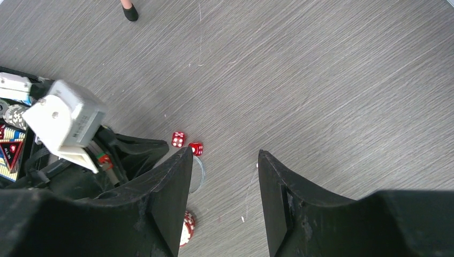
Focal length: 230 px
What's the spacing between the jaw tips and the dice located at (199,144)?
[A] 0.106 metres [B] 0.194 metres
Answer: B
